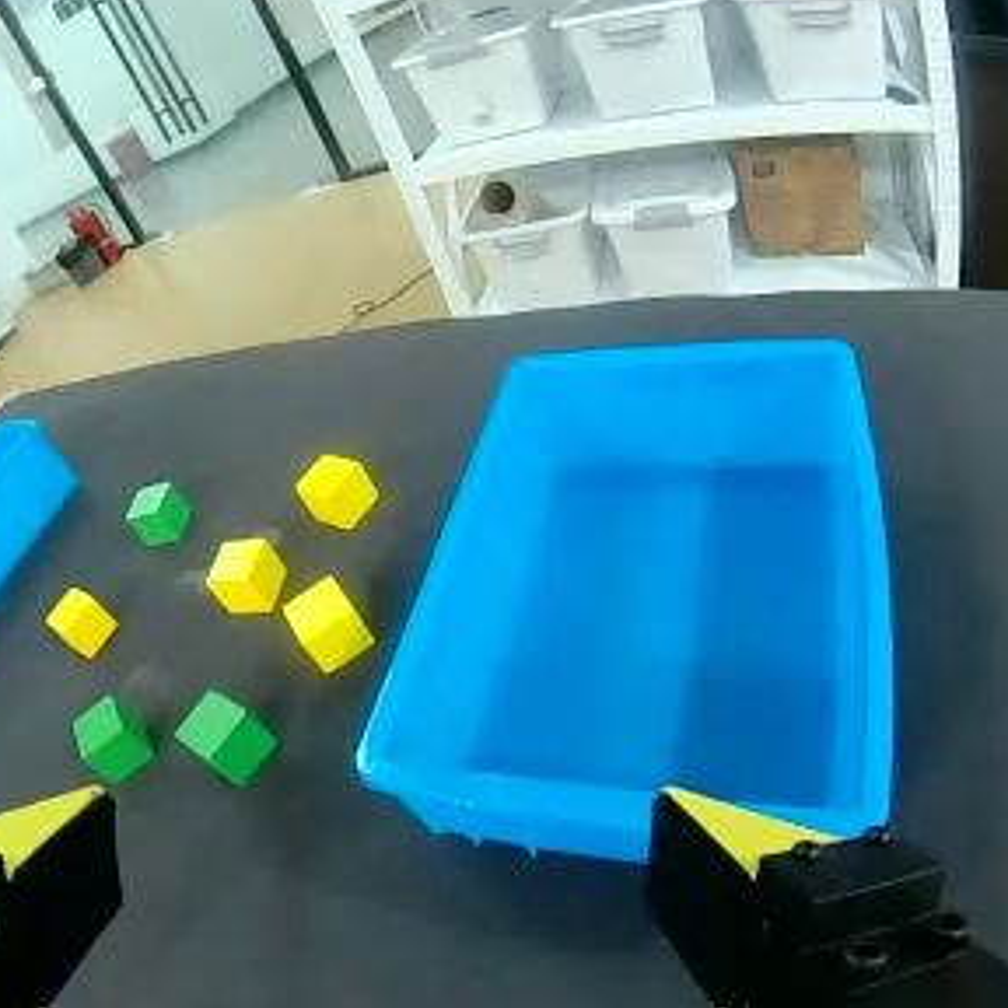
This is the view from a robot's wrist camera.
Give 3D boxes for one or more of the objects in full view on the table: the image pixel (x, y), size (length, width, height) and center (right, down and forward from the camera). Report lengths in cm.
- green cube: [218, 729], [3.3, 3.1, 2.8], [-12.9, 11.4, 32.5] cm
- yellow cube: [327, 624], [3.0, 2.9, 2.8], [-8.4, 6.3, 35.8] cm

